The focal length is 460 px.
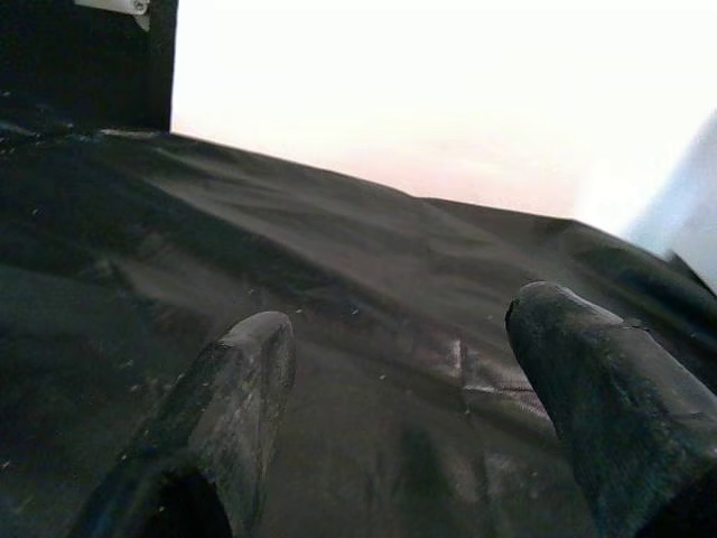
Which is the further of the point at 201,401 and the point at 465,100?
the point at 465,100

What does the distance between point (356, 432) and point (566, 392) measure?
0.119 meters

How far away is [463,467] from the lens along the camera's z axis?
6.99 inches

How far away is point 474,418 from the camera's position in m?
0.197

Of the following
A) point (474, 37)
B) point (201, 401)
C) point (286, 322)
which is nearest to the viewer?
point (201, 401)

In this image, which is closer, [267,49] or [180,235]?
[180,235]

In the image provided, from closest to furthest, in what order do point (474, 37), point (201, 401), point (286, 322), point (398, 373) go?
point (201, 401), point (286, 322), point (398, 373), point (474, 37)

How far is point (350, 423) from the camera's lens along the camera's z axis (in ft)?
0.605

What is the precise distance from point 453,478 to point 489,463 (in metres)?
0.018

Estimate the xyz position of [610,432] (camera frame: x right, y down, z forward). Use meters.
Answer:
(0.036, 0.024, 0.065)

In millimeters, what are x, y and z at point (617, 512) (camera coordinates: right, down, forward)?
(37, 35, 65)

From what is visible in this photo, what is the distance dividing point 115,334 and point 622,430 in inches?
7.74

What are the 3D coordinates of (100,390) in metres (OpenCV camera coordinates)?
(-0.100, 0.047, 0.173)

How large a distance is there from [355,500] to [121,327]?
125 mm

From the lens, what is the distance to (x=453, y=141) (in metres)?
0.488

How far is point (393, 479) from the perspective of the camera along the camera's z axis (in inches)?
6.59

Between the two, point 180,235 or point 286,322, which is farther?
point 180,235

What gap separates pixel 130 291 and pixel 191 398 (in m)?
0.179

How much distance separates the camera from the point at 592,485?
0.071 m

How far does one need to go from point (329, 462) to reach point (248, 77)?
0.415 metres

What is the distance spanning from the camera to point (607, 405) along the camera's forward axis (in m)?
0.066

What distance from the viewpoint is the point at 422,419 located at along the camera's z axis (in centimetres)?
19.3

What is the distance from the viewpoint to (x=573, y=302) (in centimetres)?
8.6
